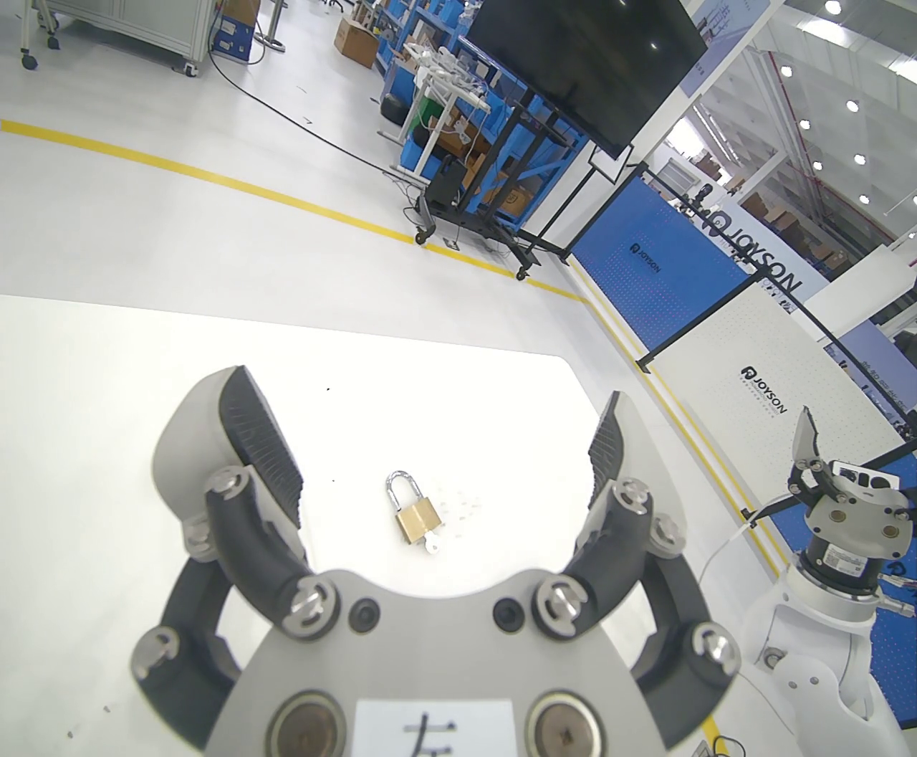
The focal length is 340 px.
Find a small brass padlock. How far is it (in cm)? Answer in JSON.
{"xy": [418, 519], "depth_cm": 37.1}
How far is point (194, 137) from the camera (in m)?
1.681
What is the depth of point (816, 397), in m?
2.165
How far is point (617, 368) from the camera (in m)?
2.814
